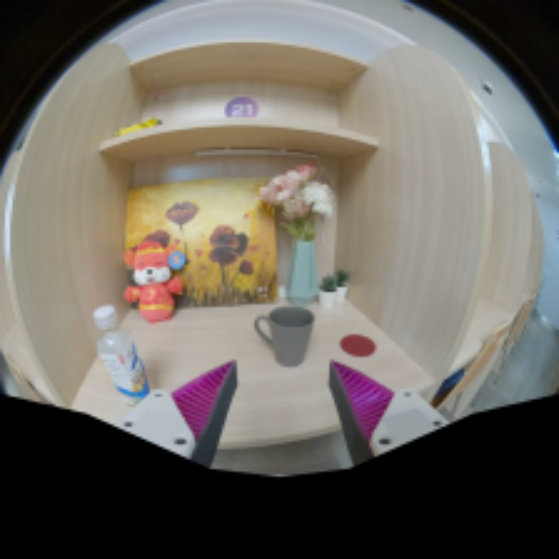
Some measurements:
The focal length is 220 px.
- the spot at 315,128 distance to camera: 42.5 cm
- the spot at 285,96 distance to camera: 57.6 cm
- the spot at 368,173 distance to camera: 53.7 cm
